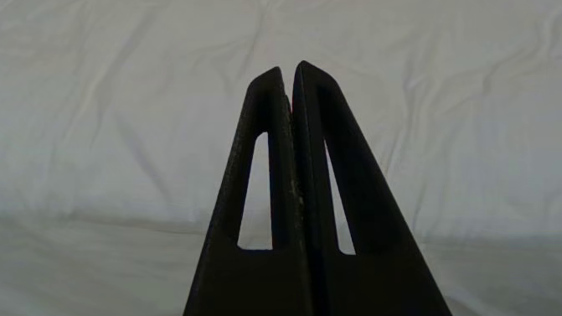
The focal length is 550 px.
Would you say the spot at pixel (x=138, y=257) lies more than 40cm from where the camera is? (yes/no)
yes
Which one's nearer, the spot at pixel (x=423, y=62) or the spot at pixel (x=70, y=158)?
the spot at pixel (x=70, y=158)
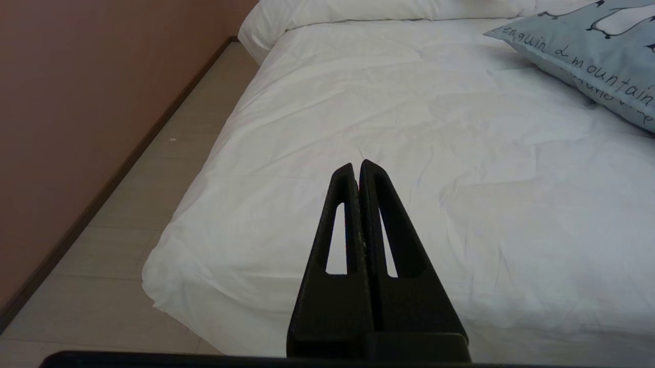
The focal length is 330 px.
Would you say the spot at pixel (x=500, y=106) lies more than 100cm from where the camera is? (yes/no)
no
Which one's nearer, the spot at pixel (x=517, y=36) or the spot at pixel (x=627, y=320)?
the spot at pixel (x=627, y=320)
